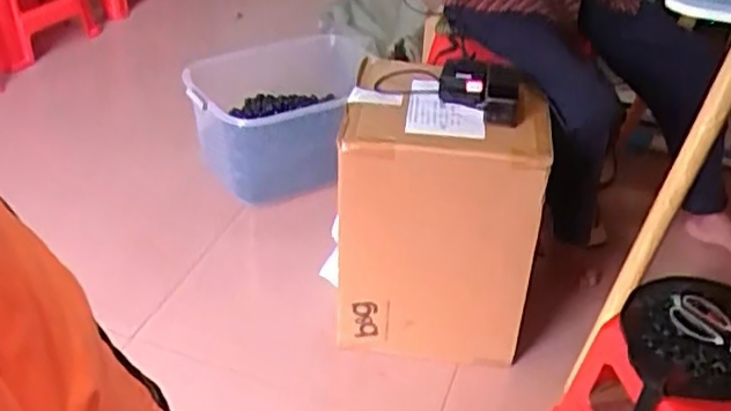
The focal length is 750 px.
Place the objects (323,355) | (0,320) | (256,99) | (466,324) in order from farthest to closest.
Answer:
1. (256,99)
2. (323,355)
3. (466,324)
4. (0,320)

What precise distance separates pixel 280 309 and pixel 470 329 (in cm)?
57.7

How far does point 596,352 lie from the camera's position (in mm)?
1254

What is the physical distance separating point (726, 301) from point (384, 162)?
0.584 metres

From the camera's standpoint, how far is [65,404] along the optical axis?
0.218 metres

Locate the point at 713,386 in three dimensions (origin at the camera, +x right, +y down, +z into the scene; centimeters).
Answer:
(48.7, 25.4, 105.7)

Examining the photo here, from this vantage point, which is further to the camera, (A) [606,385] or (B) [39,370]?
(A) [606,385]

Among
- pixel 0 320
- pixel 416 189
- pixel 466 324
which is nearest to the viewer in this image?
pixel 0 320

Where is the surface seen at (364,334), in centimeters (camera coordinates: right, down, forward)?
(-0.1, 25.0, 146.3)

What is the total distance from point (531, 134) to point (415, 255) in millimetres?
299

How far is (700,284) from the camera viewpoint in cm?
119.6

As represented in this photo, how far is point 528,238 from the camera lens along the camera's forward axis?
128.1 centimetres

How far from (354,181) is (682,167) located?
547 millimetres

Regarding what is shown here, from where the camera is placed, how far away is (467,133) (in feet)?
4.114

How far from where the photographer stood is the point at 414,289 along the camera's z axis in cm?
141.7

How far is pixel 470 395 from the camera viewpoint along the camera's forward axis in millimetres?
1409

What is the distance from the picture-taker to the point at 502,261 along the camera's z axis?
1.330 m

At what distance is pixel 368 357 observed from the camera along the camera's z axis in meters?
1.471

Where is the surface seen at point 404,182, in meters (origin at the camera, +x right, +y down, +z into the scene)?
(0.066, -0.038, 1.287)

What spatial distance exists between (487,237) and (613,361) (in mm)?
290

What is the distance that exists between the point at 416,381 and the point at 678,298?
1.662 feet

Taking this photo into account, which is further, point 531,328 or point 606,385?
point 531,328

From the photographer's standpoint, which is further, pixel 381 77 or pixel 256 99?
pixel 256 99
